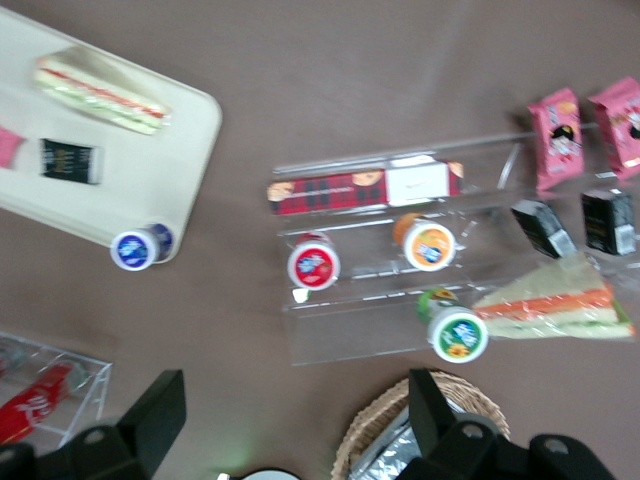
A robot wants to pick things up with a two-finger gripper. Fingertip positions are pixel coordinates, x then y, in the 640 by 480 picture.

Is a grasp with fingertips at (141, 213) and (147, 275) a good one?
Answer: Yes

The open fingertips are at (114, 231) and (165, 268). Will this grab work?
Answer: Yes

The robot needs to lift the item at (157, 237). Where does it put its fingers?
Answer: [[129, 222], [156, 268]]

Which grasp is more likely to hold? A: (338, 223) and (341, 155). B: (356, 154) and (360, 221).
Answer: B

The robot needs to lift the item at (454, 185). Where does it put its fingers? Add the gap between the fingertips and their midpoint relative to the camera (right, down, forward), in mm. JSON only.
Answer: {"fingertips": [[360, 162], [365, 213]], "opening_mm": 67, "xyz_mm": [50, -68, 500]}

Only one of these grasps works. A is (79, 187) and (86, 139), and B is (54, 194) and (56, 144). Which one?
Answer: A

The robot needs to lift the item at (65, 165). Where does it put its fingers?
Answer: [[74, 187], [77, 137]]

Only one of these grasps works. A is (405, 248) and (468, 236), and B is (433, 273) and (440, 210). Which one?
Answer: B

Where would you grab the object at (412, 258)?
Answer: [[402, 266], [442, 216]]

